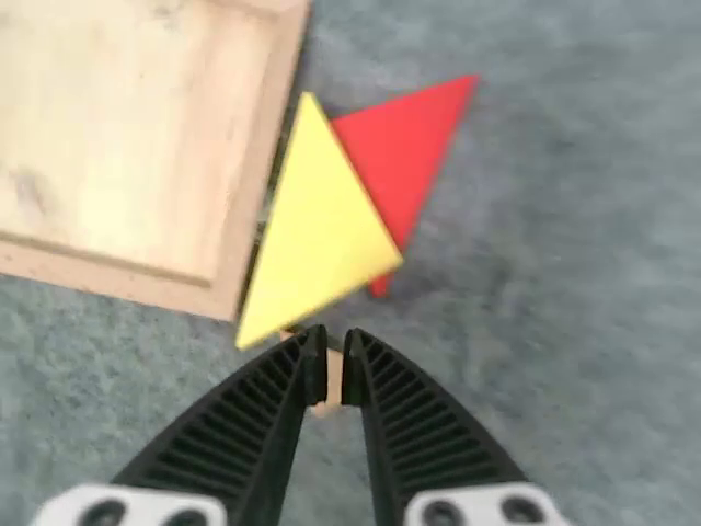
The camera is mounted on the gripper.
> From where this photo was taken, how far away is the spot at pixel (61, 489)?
179mm
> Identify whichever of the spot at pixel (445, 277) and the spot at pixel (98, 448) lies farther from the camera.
The spot at pixel (445, 277)
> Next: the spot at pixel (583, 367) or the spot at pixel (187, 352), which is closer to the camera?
The spot at pixel (187, 352)
